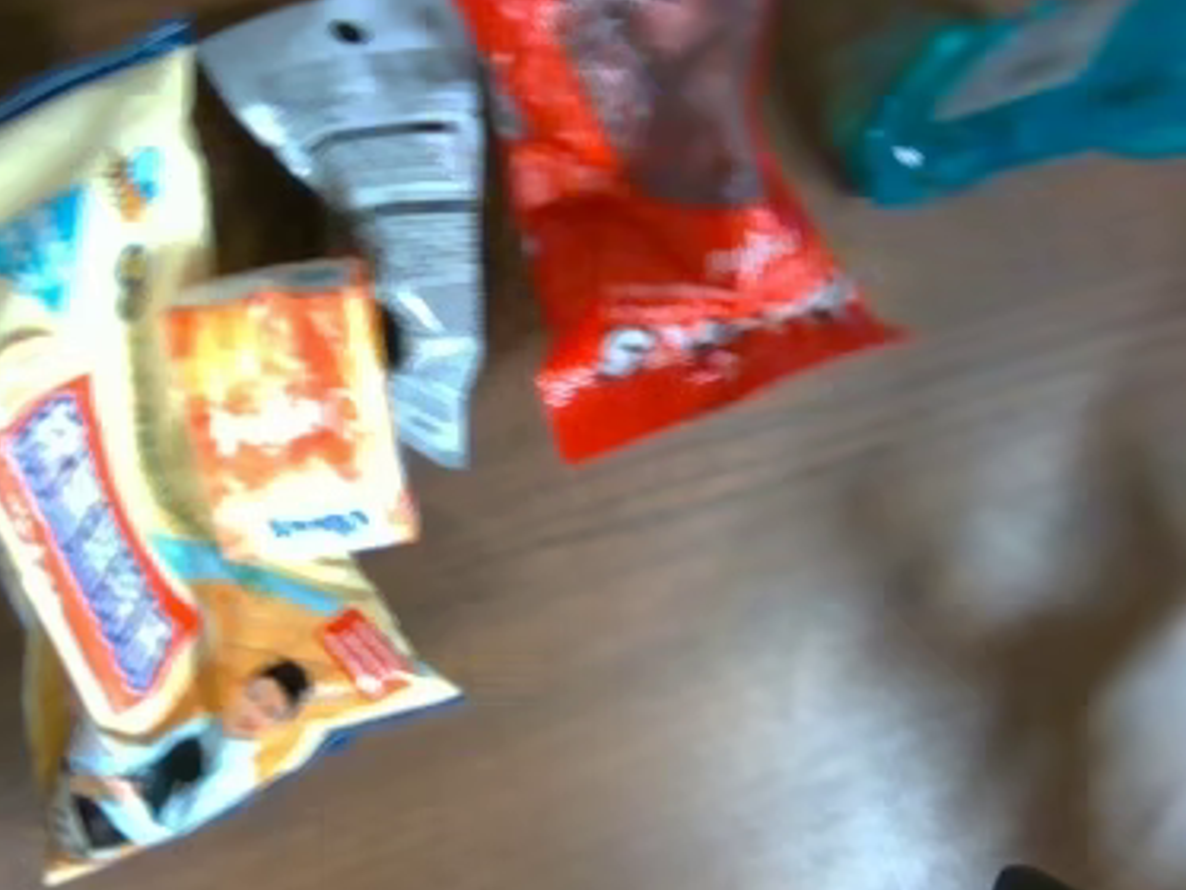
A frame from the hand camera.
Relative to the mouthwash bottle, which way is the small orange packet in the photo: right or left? Left
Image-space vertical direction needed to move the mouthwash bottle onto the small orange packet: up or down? Down
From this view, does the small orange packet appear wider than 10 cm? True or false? False
